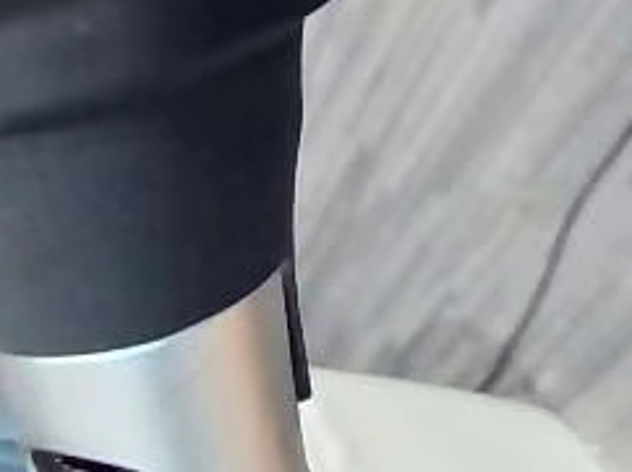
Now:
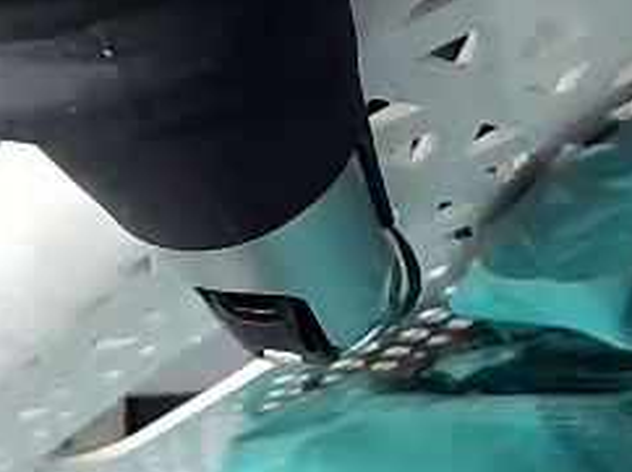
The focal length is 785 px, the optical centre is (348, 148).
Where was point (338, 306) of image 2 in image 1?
on the gripper
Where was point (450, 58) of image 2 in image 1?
out of view
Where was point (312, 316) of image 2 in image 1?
on the gripper
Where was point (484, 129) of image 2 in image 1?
out of view
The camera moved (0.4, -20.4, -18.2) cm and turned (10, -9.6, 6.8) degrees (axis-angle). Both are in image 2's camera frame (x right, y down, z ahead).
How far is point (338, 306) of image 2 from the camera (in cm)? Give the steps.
In image 1: it moves with the camera, so can't triangulate
Estimated depth ≈ 8.6 cm
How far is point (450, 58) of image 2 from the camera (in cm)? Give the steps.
In image 1: out of view, so can't triangulate
Estimated depth ≈ 8.8 cm
